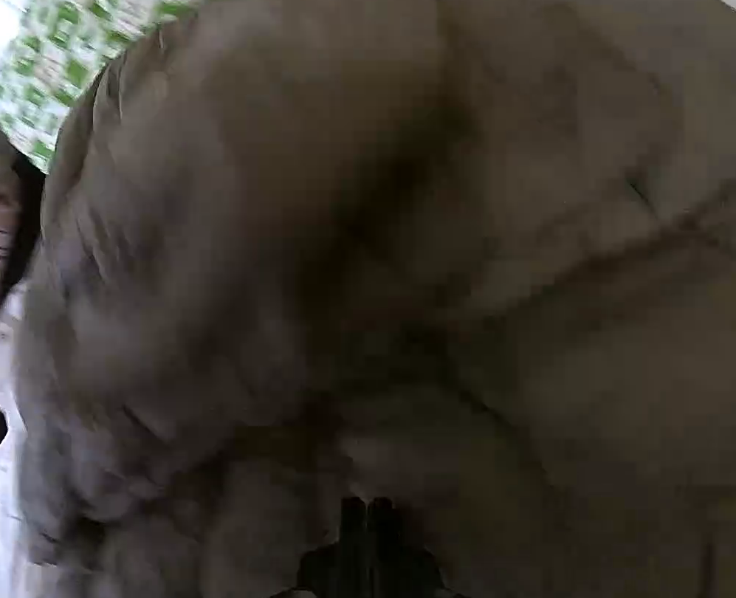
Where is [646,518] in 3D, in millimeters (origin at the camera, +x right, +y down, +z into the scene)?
(62, 44, 77)

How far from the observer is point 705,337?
8.9 cm

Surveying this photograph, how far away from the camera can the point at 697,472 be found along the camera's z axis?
7.4 cm

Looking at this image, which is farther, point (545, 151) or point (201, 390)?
point (201, 390)

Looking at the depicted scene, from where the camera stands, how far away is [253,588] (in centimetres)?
12.0

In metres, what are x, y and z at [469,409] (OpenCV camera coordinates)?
(0.028, 0.030, 0.121)

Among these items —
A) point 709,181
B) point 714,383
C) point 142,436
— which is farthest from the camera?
point 142,436

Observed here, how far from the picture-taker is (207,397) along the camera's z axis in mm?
140

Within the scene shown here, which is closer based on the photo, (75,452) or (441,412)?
(441,412)

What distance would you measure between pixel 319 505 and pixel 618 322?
0.103m

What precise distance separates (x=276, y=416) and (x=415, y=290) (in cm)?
6.5

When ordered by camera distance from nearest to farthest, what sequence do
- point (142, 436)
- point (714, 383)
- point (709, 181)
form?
point (714, 383) → point (709, 181) → point (142, 436)

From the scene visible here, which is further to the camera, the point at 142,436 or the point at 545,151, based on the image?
the point at 142,436

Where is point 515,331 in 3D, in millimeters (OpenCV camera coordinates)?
(42, 8, 124)

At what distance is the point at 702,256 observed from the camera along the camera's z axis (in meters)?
0.102

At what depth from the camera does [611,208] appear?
116mm

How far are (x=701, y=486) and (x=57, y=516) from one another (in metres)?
0.252

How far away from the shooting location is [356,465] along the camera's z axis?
0.129 m

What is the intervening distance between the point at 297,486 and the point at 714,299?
0.453 feet

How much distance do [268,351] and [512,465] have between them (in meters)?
0.078

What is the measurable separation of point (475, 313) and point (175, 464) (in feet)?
0.403

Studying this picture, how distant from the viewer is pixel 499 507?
0.099 metres

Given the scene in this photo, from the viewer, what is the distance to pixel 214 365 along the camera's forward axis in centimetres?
13.7
